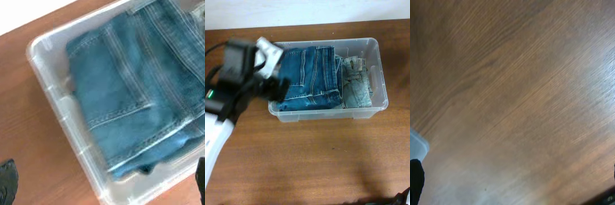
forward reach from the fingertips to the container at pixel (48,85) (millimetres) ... 179
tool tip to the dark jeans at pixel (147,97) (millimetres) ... 179
